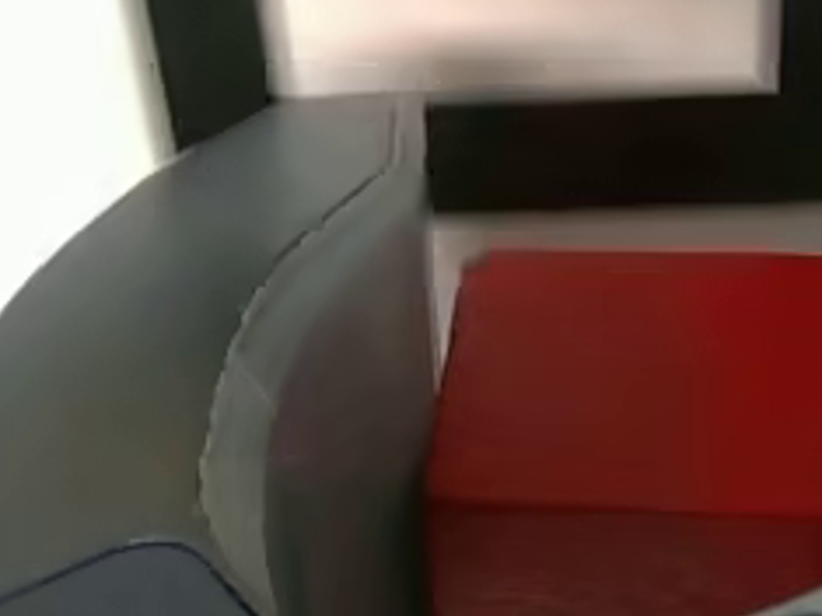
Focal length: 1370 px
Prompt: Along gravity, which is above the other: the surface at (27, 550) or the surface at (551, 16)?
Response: surface at (27, 550)

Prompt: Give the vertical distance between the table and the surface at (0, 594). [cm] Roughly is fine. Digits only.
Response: 11

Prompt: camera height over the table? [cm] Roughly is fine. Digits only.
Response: 16

